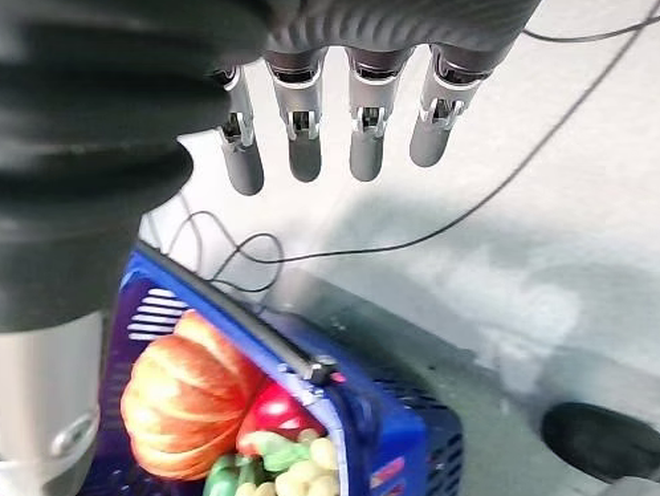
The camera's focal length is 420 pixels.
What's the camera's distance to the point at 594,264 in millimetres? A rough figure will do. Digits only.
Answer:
518
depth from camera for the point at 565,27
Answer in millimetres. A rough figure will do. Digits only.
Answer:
618
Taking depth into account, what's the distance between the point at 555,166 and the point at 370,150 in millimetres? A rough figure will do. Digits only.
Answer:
497
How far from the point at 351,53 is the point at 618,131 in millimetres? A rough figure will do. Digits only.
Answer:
560
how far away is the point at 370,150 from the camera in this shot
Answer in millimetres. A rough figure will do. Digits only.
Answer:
174
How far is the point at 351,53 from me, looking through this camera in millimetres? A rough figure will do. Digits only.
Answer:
121
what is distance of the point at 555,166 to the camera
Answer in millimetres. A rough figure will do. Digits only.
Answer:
574
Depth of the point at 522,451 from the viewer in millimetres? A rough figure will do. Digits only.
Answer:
511
